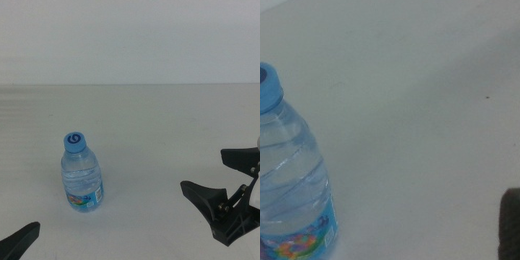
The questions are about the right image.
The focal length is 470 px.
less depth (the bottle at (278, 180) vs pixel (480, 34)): the bottle at (278, 180)
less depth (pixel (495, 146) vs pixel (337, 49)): pixel (495, 146)
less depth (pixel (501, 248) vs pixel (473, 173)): pixel (501, 248)
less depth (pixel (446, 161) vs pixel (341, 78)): pixel (446, 161)
